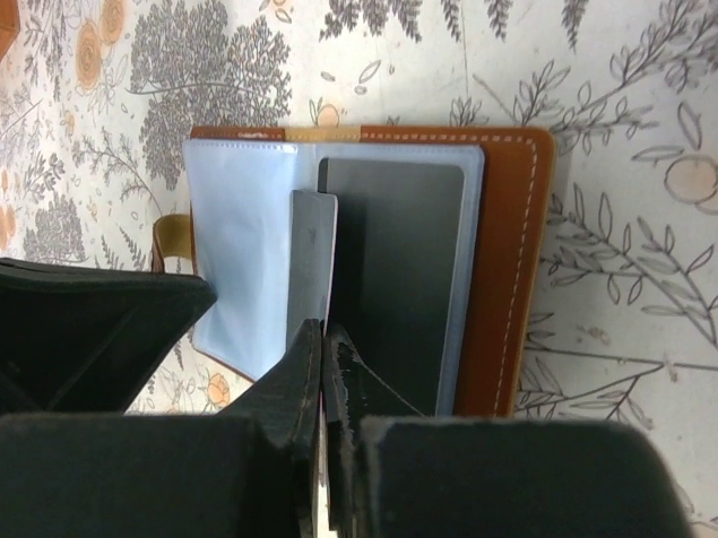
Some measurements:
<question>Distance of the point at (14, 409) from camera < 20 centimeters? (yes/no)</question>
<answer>yes</answer>
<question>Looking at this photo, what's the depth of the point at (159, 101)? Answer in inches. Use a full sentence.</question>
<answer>The distance between the lens and the point at (159, 101) is 9 inches.</answer>
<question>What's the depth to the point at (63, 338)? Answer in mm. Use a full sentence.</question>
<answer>The range from the camera to the point at (63, 338) is 160 millimeters.</answer>
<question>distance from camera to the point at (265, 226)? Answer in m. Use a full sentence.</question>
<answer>The point at (265, 226) lies at roughly 0.18 meters from the camera.</answer>
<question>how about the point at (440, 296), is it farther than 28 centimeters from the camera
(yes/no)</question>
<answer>no</answer>
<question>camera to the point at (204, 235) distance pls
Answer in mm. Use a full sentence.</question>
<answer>From the lens, the point at (204, 235) is about 212 millimeters away.</answer>
